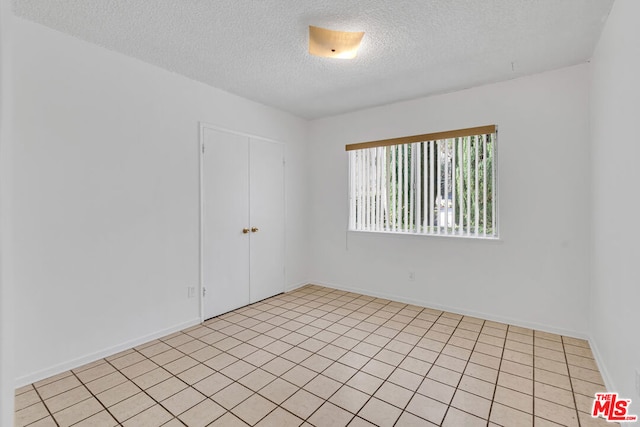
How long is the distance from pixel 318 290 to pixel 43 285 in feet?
10.1

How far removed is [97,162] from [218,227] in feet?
4.35

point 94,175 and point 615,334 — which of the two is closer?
point 615,334

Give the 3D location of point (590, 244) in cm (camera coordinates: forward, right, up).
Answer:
(280, 246, -28)

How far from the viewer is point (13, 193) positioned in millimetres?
2174

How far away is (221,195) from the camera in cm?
354

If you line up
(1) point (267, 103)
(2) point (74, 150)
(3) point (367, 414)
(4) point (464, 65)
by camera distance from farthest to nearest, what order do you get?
(1) point (267, 103) > (4) point (464, 65) > (2) point (74, 150) > (3) point (367, 414)

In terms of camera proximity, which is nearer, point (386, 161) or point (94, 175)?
point (94, 175)

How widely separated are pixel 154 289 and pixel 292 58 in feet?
8.19

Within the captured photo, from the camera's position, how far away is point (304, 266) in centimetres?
480

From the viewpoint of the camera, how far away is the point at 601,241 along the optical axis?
2396 mm

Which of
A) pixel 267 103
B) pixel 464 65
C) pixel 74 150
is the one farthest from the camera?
pixel 267 103

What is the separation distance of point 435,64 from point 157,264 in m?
3.22

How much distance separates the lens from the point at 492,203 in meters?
3.31

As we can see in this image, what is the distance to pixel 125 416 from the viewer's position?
1872 millimetres

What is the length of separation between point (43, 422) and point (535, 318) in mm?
4005

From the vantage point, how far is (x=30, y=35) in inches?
86.7

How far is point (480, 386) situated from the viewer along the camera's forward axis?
7.07 feet

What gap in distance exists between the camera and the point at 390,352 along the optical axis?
265 cm

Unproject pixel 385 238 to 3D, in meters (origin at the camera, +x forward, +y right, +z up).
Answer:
(4.07, 0.87, -0.33)

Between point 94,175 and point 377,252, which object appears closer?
point 94,175

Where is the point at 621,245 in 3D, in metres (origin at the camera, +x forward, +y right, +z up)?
(1.86, 1.82, -0.19)

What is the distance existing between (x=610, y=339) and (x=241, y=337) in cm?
289
